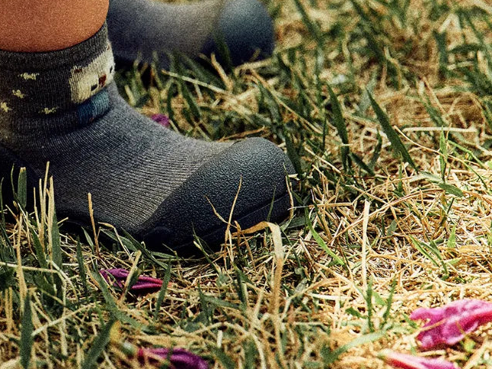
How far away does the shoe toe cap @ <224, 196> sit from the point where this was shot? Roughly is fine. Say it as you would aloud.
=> sixty-one centimetres
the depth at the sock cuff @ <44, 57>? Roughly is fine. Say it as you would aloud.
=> sixty-one centimetres
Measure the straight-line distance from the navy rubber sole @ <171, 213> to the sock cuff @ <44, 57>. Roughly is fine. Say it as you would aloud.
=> nine centimetres
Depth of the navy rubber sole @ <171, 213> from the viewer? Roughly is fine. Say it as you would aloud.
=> sixty-one centimetres
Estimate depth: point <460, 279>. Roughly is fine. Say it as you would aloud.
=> fifty-nine centimetres
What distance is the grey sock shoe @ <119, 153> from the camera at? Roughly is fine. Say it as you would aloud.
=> sixty-four centimetres
